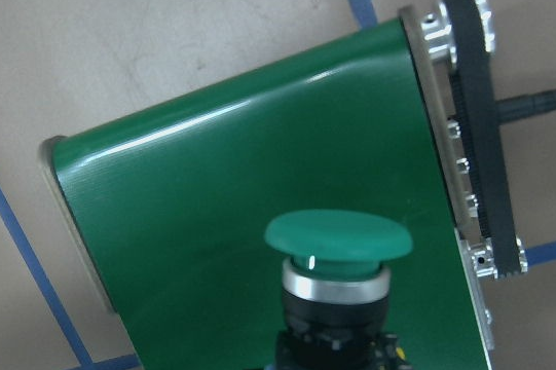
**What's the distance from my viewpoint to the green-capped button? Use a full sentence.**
The green-capped button appears at a camera distance of 0.135 m.

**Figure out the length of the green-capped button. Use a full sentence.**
A ruler laid along the green-capped button would read about 0.043 m.

